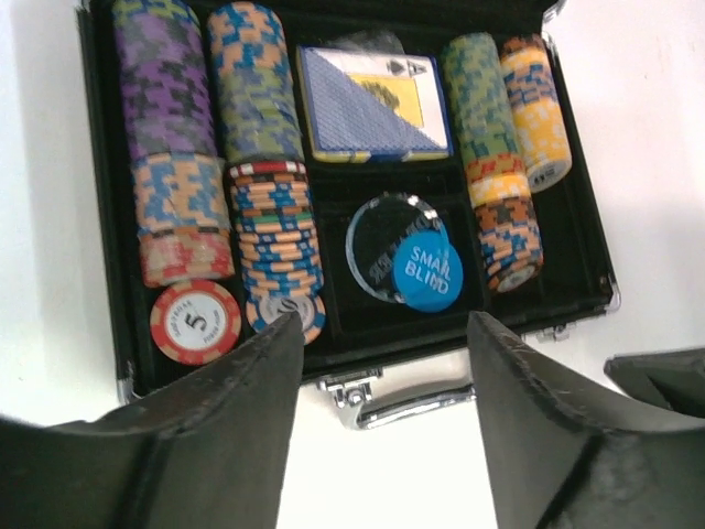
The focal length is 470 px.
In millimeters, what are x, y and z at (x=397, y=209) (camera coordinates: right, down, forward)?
(27, -32, 281)

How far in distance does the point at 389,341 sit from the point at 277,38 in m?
0.167

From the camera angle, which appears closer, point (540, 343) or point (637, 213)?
point (540, 343)

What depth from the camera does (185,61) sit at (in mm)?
229

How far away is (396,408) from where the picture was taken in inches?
10.63

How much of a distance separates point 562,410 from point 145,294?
200 millimetres

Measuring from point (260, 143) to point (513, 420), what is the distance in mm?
185

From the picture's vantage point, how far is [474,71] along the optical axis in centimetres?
29.1

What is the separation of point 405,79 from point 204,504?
271 mm

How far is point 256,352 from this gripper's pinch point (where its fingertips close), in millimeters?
51

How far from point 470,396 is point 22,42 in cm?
30.9

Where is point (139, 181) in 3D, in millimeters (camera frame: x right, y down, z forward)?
(-95, -37, 219)

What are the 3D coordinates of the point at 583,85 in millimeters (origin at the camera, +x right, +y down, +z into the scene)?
(198, -154, 389)

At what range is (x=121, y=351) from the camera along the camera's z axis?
8.17 inches

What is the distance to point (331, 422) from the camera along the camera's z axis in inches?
10.45

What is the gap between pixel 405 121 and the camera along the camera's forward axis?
28.5cm

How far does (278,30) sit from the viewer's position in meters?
0.251

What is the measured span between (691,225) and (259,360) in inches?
17.69

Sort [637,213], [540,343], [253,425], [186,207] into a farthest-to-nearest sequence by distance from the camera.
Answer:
[637,213]
[540,343]
[186,207]
[253,425]

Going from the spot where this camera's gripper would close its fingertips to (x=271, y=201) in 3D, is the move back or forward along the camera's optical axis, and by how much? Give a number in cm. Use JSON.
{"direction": "forward", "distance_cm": 8.2}

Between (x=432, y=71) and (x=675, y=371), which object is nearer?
(x=675, y=371)

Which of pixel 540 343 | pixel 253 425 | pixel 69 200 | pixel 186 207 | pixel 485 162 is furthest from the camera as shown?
pixel 540 343

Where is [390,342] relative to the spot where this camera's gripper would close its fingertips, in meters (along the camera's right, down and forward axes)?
(0.010, 0.022, 0.096)

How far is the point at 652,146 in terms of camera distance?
0.406 meters

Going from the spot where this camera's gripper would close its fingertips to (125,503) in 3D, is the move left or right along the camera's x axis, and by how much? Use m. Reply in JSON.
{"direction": "left", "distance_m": 0.036}

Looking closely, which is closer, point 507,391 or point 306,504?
point 507,391

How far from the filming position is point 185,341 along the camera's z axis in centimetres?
22.6
